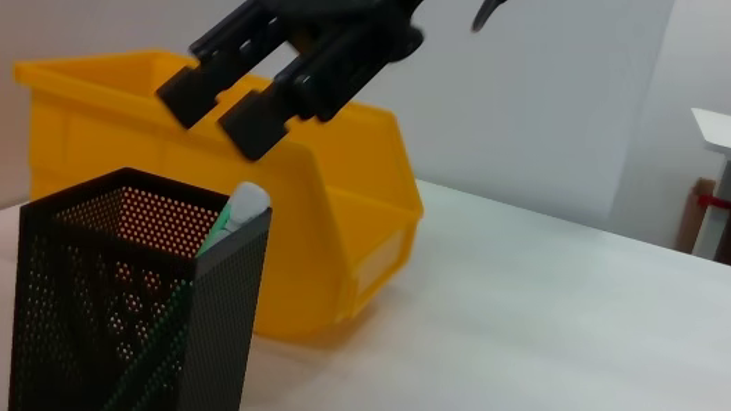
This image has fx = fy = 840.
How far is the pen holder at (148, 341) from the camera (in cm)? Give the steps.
Real size ~ 9.8 cm
Edge pixels: (13, 319), (247, 358)
Apparent size = sqrt((247 - 13)**2 + (358 - 319)**2) = 237 px
Depth = focal length * real size / apparent size = 840 * 9.8 / 237 = 34.7 cm
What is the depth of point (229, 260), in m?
0.32
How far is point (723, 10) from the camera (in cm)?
255.5
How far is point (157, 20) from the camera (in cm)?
71.0
